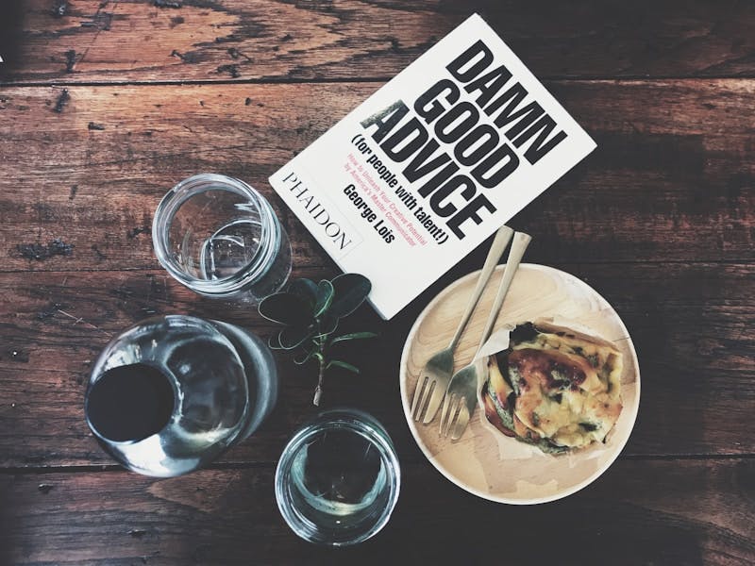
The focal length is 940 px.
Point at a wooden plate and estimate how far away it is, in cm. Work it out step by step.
Position in the image: (481, 441)
Edges: (513, 503), (523, 263)
Span in the image = √((523 − 513)² + (503 − 263)²) = 240 px
Physical span ≈ 15.5 cm
Distance = focal length × physical span / span in the image = 940 × 15.5 / 240 = 60.7 cm
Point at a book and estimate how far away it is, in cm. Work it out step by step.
Position in the image: (431, 164)
Edges: (324, 246), (539, 82)
Span in the image = √((539 − 324)² + (246 − 82)²) = 270 px
Physical span ≈ 18.1 cm
Distance = focal length × physical span / span in the image = 940 × 18.1 / 270 = 63.0 cm
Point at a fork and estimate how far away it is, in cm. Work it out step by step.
Position in the image: (478, 368)
Edges: (447, 436), (523, 232)
Span in the image = √((523 − 447)² + (436 − 232)²) = 218 px
Physical span ≈ 14.0 cm
Distance = focal length × physical span / span in the image = 940 × 14.0 / 218 = 60.4 cm
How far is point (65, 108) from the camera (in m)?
0.640
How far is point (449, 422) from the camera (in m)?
0.601
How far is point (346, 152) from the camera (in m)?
0.628
